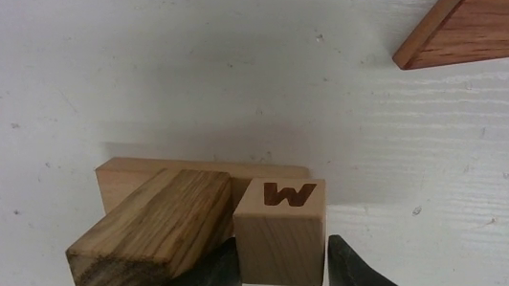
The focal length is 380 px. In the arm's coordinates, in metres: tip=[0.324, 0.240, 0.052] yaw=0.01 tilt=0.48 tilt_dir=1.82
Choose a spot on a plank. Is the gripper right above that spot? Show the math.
Plank: at (150, 239)
Spot straight below the gripper: (285, 243)
Gap right in the image ≈ -0.031 m
Gap up in the image ≈ 0.024 m
Image right, in the arm's axes = (cos(yaw), sin(yaw)) = (cos(0.01), sin(0.01)) = (1.000, 0.010)
Image up, in the arm's axes = (-sin(yaw), cos(yaw)) = (-0.010, 1.000)
Move = gap right · image right + gap up · image up = -0.031 · (1.000, 0.010) + 0.024 · (-0.010, 1.000) = (-0.031, 0.024) m
Goal = tip + move = (0.324, 0.240) + (-0.031, 0.024) = (0.293, 0.264) m
Distance to move = √((-0.031)² + 0.024²) = 0.039 m
Lined up (within 0.02 m)? 0.039 ≥ 0.02, so no
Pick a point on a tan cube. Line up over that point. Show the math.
Tan cube: at (280, 213)
Spot straight below the gripper: (285, 243)
Gap right in the image ≈ 0.002 m
Gap up in the image ≈ 0.022 m
Image right, in the arm's axes = (cos(yaw), sin(yaw)) = (cos(0.01), sin(0.01)) = (1.000, 0.010)
Image up, in the arm's axes = (-sin(yaw), cos(yaw)) = (-0.010, 1.000)
Move = gap right · image right + gap up · image up = 0.002 · (1.000, 0.010) + 0.022 · (-0.010, 1.000) = (0.002, 0.022) m
Goal = tip + move = (0.324, 0.240) + (0.002, 0.022) = (0.326, 0.262) m
Distance to move = √(0.002² + 0.022²) = 0.022 m
Lined up already (within 0.02 m)? 0.022 ≥ 0.02, so no
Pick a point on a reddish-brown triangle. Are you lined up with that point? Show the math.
Reddish-brown triangle: at (503, 10)
Spot straight below the gripper: (285, 243)
Gap right in the image ≈ 0.063 m
Gap up in the image ≈ 0.081 m
Image right, in the arm's axes = (cos(yaw), sin(yaw)) = (cos(0.01), sin(0.01)) = (1.000, 0.010)
Image up, in the arm's axes = (-sin(yaw), cos(yaw)) = (-0.010, 1.000)
Move = gap right · image right + gap up · image up = 0.063 · (1.000, 0.010) + 0.081 · (-0.010, 1.000) = (0.062, 0.082) m
Goal = tip + move = (0.324, 0.240) + (0.062, 0.082) = (0.386, 0.322) m
Distance to move = √(0.062² + 0.082²) = 0.103 m
Lined up (within 0.02 m)? 0.103 ≥ 0.02, so no
